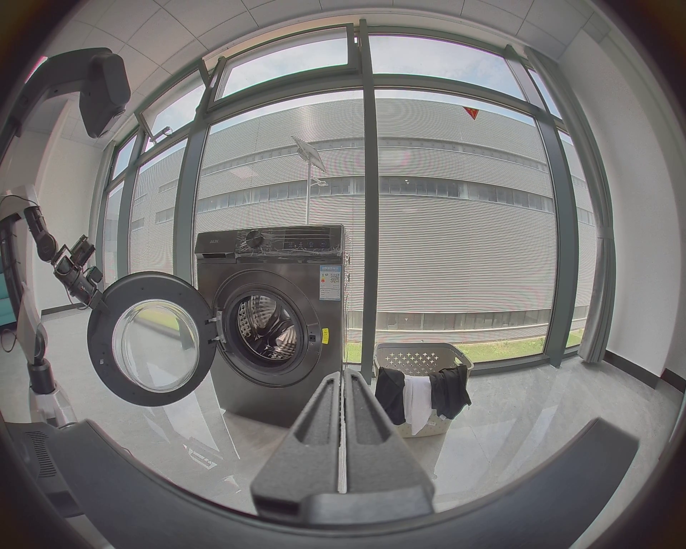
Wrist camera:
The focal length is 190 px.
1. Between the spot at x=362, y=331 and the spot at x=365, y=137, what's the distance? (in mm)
I get 1121 millimeters.
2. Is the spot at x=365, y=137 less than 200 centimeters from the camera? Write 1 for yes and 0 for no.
1
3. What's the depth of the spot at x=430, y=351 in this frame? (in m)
Maybe 0.790 meters.
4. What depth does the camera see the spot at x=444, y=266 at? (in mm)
The depth is 1002 millimeters.
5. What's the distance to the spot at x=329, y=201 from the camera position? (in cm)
Looks like 110.2 centimeters.
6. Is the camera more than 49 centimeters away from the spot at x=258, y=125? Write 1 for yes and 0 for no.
1
